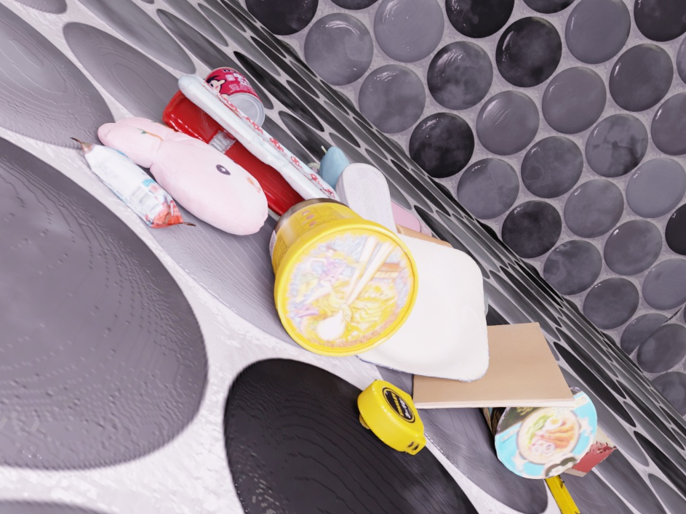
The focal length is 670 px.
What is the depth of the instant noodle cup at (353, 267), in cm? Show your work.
Edges: (338, 201), (338, 357)
Actual size ~ 13.6 cm
Size in the image = 357 - 201 = 156 px
Depth = focal length * actual size / size in the image = 670 * 13.6 / 156 = 58.4 cm
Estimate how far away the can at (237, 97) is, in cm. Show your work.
Edges: (209, 73), (264, 120)
Actual size ~ 9.8 cm
Size in the image = sqrt((264 - 209)**2 + (120 - 73)**2) = 72 px
Depth = focal length * actual size / size in the image = 670 * 9.8 / 72 = 91.2 cm
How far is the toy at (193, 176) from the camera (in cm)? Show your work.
Edges: (108, 122), (259, 230)
Actual size ~ 16.6 cm
Size in the image = sqrt((259 - 108)**2 + (230 - 122)**2) = 186 px
Depth = focal length * actual size / size in the image = 670 * 16.6 / 186 = 59.8 cm
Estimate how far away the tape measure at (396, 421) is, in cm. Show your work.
Edges: (360, 392), (425, 445)
Actual size ~ 6.6 cm
Size in the image = sqrt((425 - 360)**2 + (445 - 392)**2) = 84 px
Depth = focal length * actual size / size in the image = 670 * 6.6 / 84 = 52.6 cm
